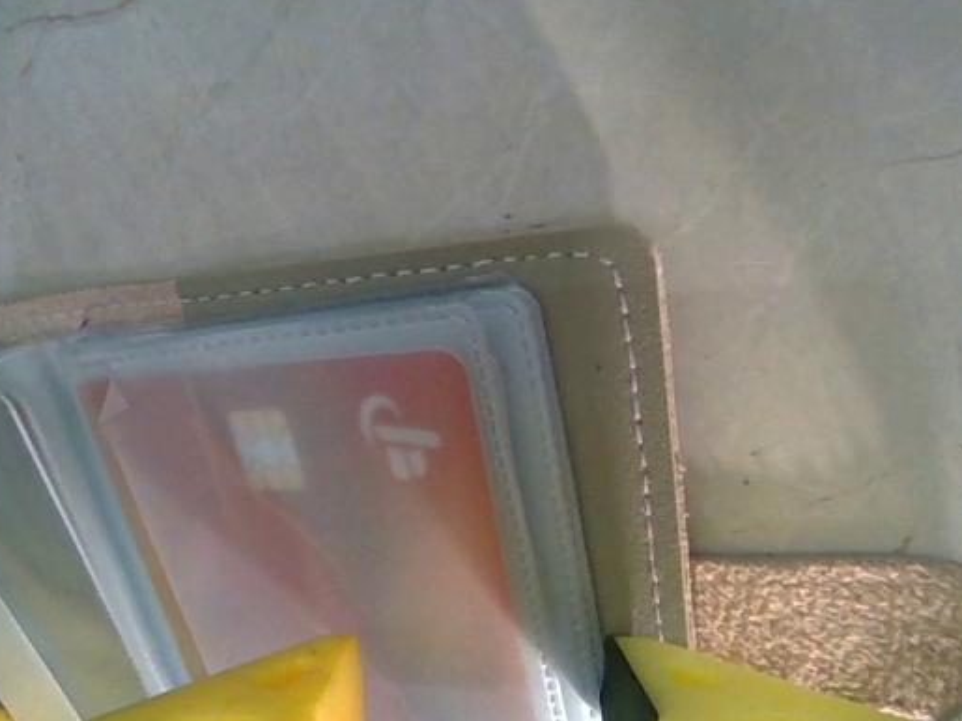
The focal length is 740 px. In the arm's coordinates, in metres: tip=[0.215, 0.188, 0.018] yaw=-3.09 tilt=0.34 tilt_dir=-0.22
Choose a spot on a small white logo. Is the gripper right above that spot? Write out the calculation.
Small white logo: pixel (400, 438)
Spot straight below the gripper: (486, 668)
Gap right in the picture ≈ -0.009 m
Gap up in the picture ≈ 0.032 m
Picture right, in the arm's axes = (cos(yaw), sin(yaw)) = (cos(-3.09), sin(-3.09)) = (-0.999, -0.052)
Picture up, in the arm's axes = (-sin(yaw), cos(yaw)) = (0.052, -0.999)
Move = gap right × picture right + gap up × picture up = -0.009 × (-0.999, -0.052) + 0.032 × (0.052, -0.999) = (0.011, -0.032) m
Target = tip + move = (0.215, 0.188) + (0.011, -0.032) = (0.226, 0.156) m
Distance to move = √(0.011² + (-0.032)²) = 0.034 m
Lined up (within 0.02 m)? 0.034 ≥ 0.02, so no
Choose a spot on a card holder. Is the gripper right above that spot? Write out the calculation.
Card holder: pixel (624, 424)
Spot straight below the gripper: (486, 668)
Gap right in the picture ≈ 0.015 m
Gap up in the picture ≈ 0.033 m
Picture right, in the arm's axes = (cos(yaw), sin(yaw)) = (cos(-3.09), sin(-3.09)) = (-0.999, -0.052)
Picture up, in the arm's axes = (-sin(yaw), cos(yaw)) = (0.052, -0.999)
Move = gap right × picture right + gap up × picture up = 0.015 × (-0.999, -0.052) + 0.033 × (0.052, -0.999) = (-0.013, -0.034) m
Target = tip + move = (0.215, 0.188) + (-0.013, -0.034) = (0.202, 0.154) m
Distance to move = √((-0.013)² + (-0.034)²) = 0.036 m
Lined up (within 0.02 m)? 0.036 ≥ 0.02, so no
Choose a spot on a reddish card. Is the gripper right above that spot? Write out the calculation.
Reddish card: pixel (333, 537)
Spot straight below the gripper: (486, 668)
Gap right in the picture ≈ -0.020 m
Gap up in the picture ≈ 0.016 m
Picture right, in the arm's axes = (cos(yaw), sin(yaw)) = (cos(-3.09), sin(-3.09)) = (-0.999, -0.052)
Picture up, in the arm's axes = (-sin(yaw), cos(yaw)) = (0.052, -0.999)
Move = gap right × picture right + gap up × picture up = -0.020 × (-0.999, -0.052) + 0.016 × (0.052, -0.999) = (0.021, -0.015) m
Target = tip + move = (0.215, 0.188) + (0.021, -0.015) = (0.236, 0.173) m
Distance to move = √(0.021² + (-0.015)²) = 0.026 m
Lined up (within 0.02 m)? 0.026 ≥ 0.02, so no
